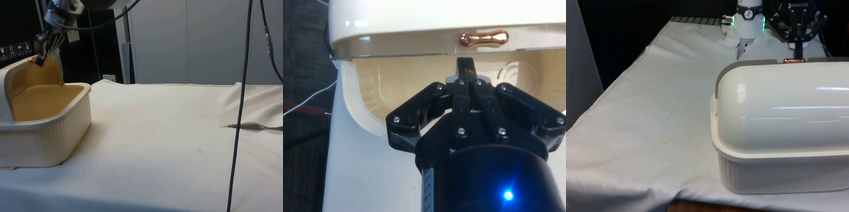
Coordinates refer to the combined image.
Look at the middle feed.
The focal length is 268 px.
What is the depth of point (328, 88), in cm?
137.2
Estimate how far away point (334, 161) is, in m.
0.553
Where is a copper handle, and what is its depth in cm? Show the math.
Pixel: (484, 38)
Endpoints: (458, 39), (508, 37)
Apparent size = sqrt((508 - 458)**2 + (39 - 37)**2) = 50 px
Physical size ~ 4.6 cm
Depth = focal length * physical size / apparent size = 268 * 4.6 / 50 = 24.7 cm
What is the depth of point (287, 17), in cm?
136.4
